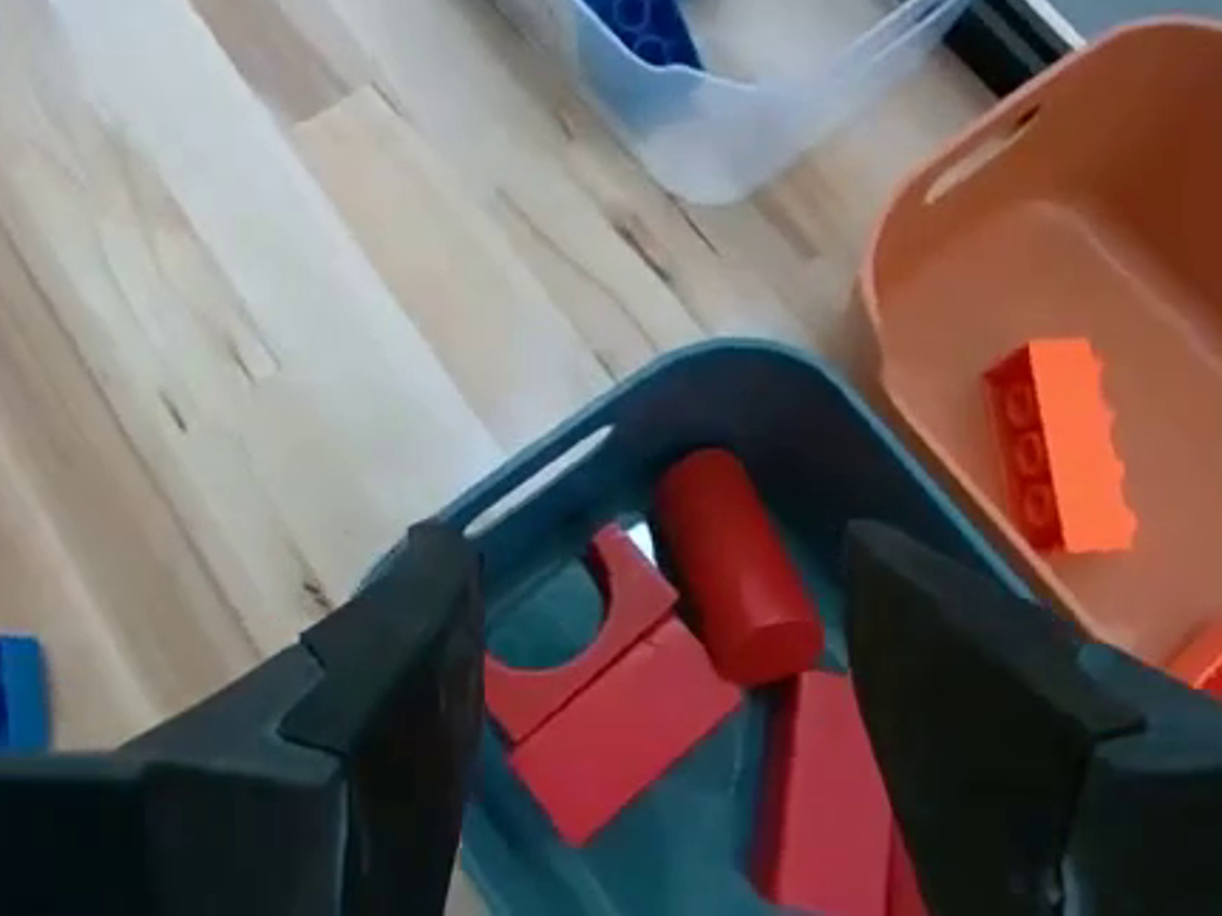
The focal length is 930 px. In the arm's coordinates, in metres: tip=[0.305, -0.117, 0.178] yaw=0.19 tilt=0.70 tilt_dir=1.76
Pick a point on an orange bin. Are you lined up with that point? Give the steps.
Orange bin: at (1180, 208)
Where the gripper would land, going straight down: (606, 667)
Offset right in the image ~ 0.188 m
Offset up in the image ~ 0.143 m
Image right, in the arm's axes = (cos(yaw), sin(yaw)) = (cos(0.19), sin(0.19)) = (0.982, 0.189)
Image up, in the arm's axes = (-sin(yaw), cos(yaw)) = (-0.189, 0.982)
Move = offset right * image right + offset up * image up = 0.188 * (0.982, 0.189) + 0.143 * (-0.189, 0.982) = (0.158, 0.176) m
New position = tip + move = (0.305, -0.117) + (0.158, 0.176) = (0.463, 0.059) m
Distance to move = sqrt(0.158**2 + 0.176**2) = 0.237 m
Lined up (within 0.02 m)? 0.237 >= 0.02, so no
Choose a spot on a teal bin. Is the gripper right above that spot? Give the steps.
Teal bin: at (494, 509)
Where the gripper would land, going straight down: (606, 667)
Offset right in the image ~ -0.029 m
Offset up in the image ~ 0.035 m
Image right, in the arm's axes = (cos(yaw), sin(yaw)) = (cos(0.19), sin(0.19)) = (0.982, 0.189)
Image up, in the arm's axes = (-sin(yaw), cos(yaw)) = (-0.189, 0.982)
Move = offset right * image right + offset up * image up = -0.029 * (0.982, 0.189) + 0.035 * (-0.189, 0.982) = (-0.035, 0.029) m
New position = tip + move = (0.305, -0.117) + (-0.035, 0.029) = (0.270, -0.088) m
Distance to move = sqrt((-0.035)**2 + 0.029**2) = 0.045 m
Lined up (within 0.02 m)? 0.045 >= 0.02, so no
